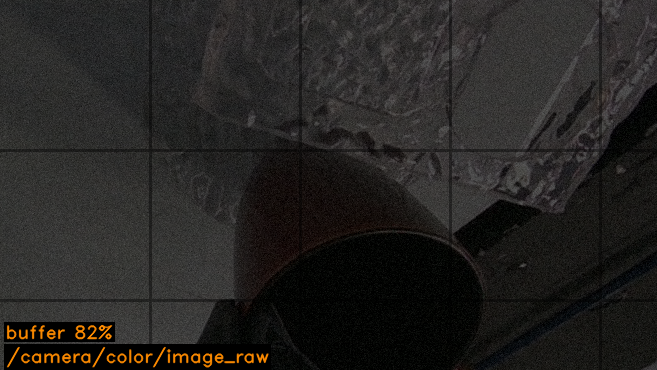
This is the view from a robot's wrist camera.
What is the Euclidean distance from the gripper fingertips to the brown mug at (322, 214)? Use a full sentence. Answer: The Euclidean distance from the gripper fingertips to the brown mug at (322, 214) is 0.035 m.
